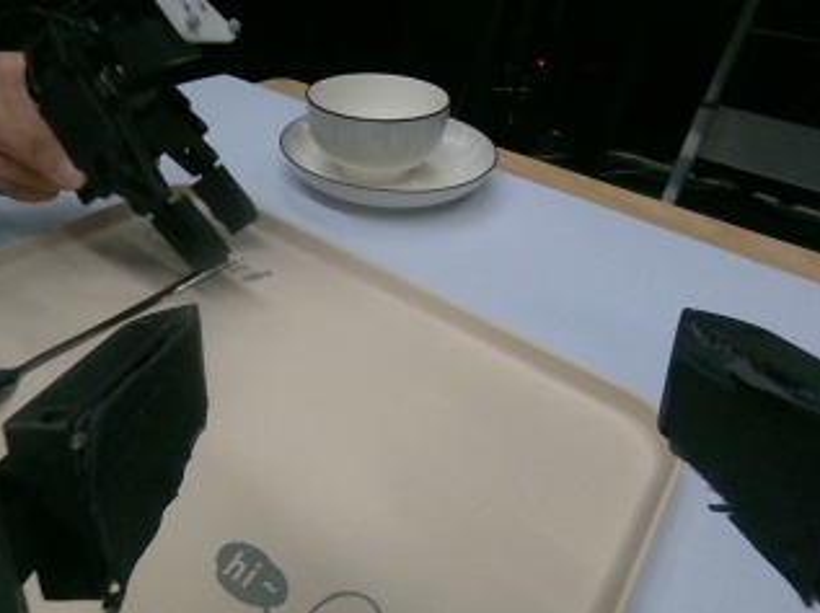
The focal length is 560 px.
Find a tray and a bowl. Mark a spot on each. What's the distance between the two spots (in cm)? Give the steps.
Tray: pixel (428, 479), depth ≈ 24.6 cm
Bowl: pixel (378, 125), depth ≈ 39.7 cm
Gap in the image plane ≈ 20.6 cm
Depth gap = 39.7 − 24.6 = 15.1 cm
Straight-line distance = √(gap in the image plane² + depth gap²) = √(20.6² + 15.1²) = 25.5 cm
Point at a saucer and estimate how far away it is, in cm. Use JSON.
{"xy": [459, 164], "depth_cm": 47.0}
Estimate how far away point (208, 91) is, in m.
0.634
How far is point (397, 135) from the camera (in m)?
0.406
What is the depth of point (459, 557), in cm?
21.9
